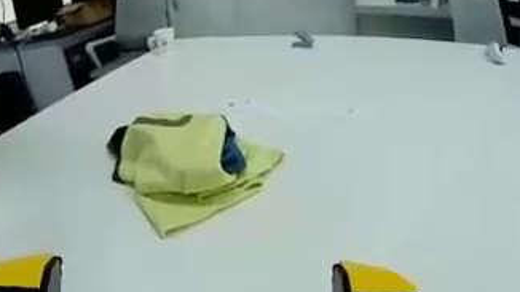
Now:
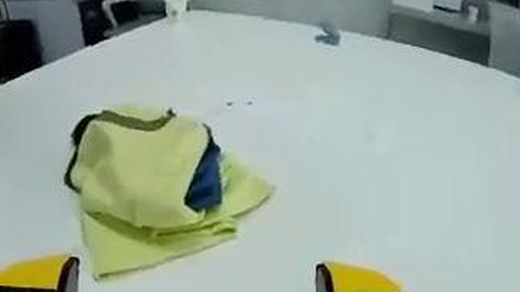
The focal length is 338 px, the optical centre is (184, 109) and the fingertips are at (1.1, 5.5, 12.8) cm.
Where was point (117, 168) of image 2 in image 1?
[162, 153]
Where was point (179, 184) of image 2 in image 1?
[214, 154]
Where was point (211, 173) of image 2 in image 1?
[233, 149]
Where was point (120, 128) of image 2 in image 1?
[155, 126]
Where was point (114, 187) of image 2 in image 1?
[162, 168]
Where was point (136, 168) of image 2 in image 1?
[177, 151]
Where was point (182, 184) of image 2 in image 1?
[216, 154]
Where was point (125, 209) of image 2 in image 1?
[175, 182]
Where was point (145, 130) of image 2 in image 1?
[175, 126]
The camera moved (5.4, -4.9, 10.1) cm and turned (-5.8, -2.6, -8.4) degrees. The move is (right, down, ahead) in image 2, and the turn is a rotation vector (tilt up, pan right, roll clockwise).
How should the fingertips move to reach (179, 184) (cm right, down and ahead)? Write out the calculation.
In image 1: (214, 154)
Lens distortion: small
Without the rotation = (214, 154) rotated by (5.8, 2.6, 8.4) degrees = (225, 125)
Disparity in y = 125 − 184 = -59 px
Pixels from centre = 125 − 109 = 16 px
Depth = (focal length × move down − pixels from centre × move ahead) / disparity = (338 × (-4.9) − 16 × 10.1) / (-59) = (-1656.2 − 161.6) / (-59) = -1817.8 / (-59) = 30.8 cm
Right of the camera = (x − centre x) × depth / focal length = (179 − 184) × 30.8 / 338 = -0.5 cm
Down from the camera = (y − centre y) × depth / focal length = (184 − 109) × 30.8 / 338 = 6.8 cm
Offset = (right, down, depth) − fingertips = (-0.5, 6.8, 30.8) − (1.1, 5.5, 12.8) = (-1.6, 1.3, 18.0) cm
Between the fingers? no
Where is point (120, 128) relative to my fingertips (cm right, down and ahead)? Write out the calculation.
In image 1: (155, 126)
Lens distortion: small
Without the rotation = (155, 126) rotated by (5.8, 2.6, 8.4) degrees = (171, 89)
Disparity in x = 171 − 120 = 51 px
Pixels from centre = 171 − 184 = -13 px
Depth = (focal length × move right − pixels from centre × move ahead) / disparity = (338 × 5.4 − (-13) × 10.1) / 51 = (1825.2 − (-131.3)) / 51 = 1956.5 / 51 = 38.4 cm
Right of the camera = (x − centre x) × depth / focal length = (120 − 184) × 38.4 / 338 = -7.3 cm
Down from the camera = (y − centre y) × depth / focal length = (128 − 109) × 38.4 / 338 = 2.2 cm
Offset = (right, down, depth) − fingertips = (-7.3, 2.2, 38.4) − (1.1, 5.5, 12.8) = (-8.4, -3.3, 25.6) cm
Between the fingers? no
